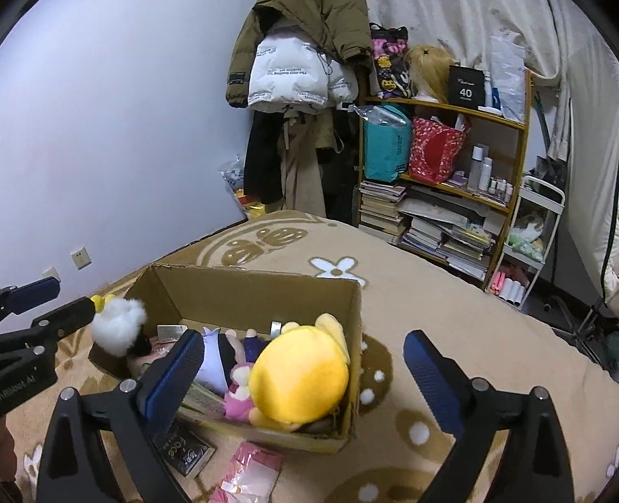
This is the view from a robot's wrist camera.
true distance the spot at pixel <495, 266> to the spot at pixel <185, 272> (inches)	41.1
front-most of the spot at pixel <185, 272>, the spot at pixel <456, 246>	spot at pixel <185, 272>
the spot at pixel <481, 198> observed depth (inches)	30.0
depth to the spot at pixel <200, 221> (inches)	47.9
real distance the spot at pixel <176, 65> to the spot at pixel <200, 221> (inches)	32.5
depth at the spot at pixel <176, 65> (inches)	30.6
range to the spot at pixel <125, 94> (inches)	27.0
